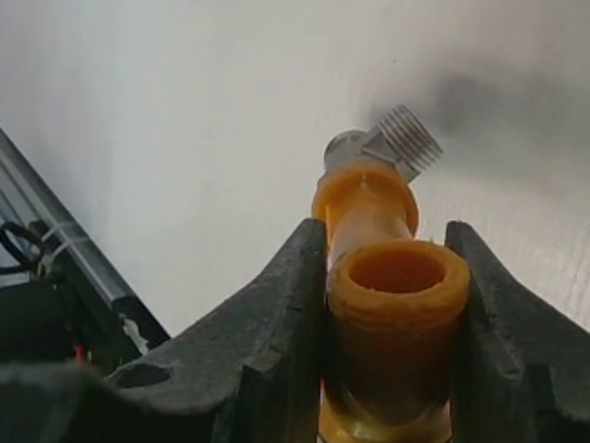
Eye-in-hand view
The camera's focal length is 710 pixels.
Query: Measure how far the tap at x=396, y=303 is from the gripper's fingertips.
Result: around 0.040 meters
